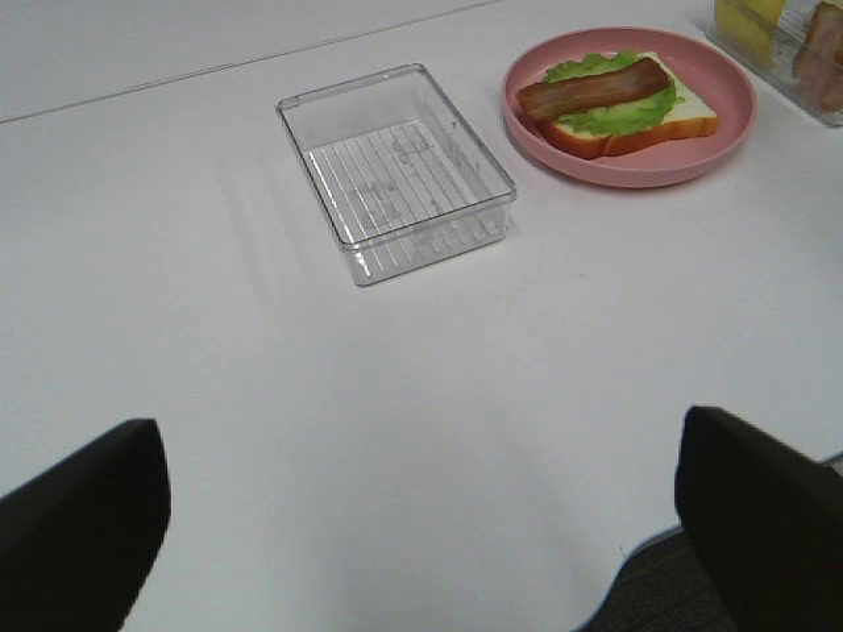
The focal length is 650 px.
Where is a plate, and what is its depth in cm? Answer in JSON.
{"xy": [709, 73], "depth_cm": 58.8}
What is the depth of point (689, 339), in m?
0.428
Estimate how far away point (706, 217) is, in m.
0.499
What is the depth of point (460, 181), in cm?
54.2
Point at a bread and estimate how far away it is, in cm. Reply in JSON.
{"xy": [689, 119], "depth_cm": 53.9}
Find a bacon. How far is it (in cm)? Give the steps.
Position in the image: (543, 102)
Endpoints: (521, 107), (665, 72)
Span in pixels = √((665 − 521)² + (107 − 72)²) = 148 px
True span ≈ 12.7 cm
Depth = focal length × true span / span in pixels = 650 × 12.7 / 148 = 55.8 cm
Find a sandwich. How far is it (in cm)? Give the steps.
Position in the image: (622, 104)
Endpoints: (532, 120), (687, 86)
Span in pixels = √((687 − 532)² + (120 − 86)²) = 159 px
True span ≈ 13.9 cm
Depth = focal length × true span / span in pixels = 650 × 13.9 / 159 = 56.8 cm
